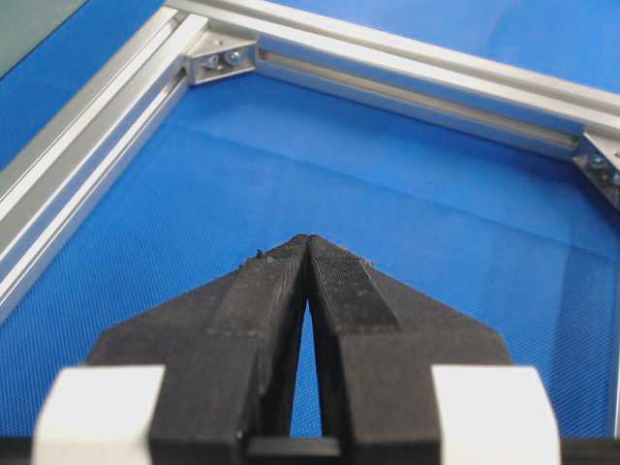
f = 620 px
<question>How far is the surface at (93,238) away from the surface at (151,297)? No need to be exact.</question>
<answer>4 centimetres</answer>
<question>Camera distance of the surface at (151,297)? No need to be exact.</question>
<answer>26 centimetres</answer>
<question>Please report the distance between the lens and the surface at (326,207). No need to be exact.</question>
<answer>29 centimetres</answer>
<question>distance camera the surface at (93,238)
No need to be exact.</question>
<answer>27 centimetres</answer>
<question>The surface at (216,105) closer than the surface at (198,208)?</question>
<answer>no</answer>
